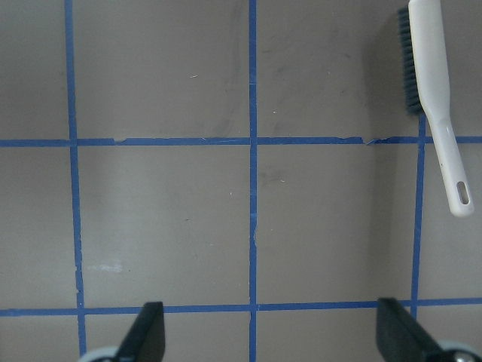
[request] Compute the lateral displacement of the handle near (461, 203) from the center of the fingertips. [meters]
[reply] Right: 0.244 meters.
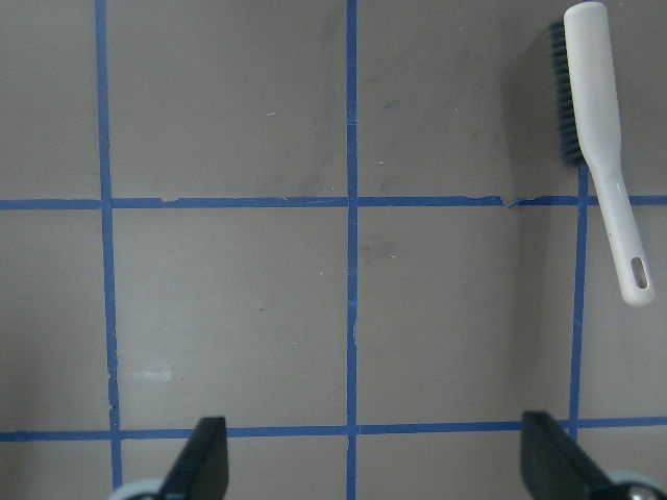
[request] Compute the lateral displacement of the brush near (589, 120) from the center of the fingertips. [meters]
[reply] Right: 0.215 meters.
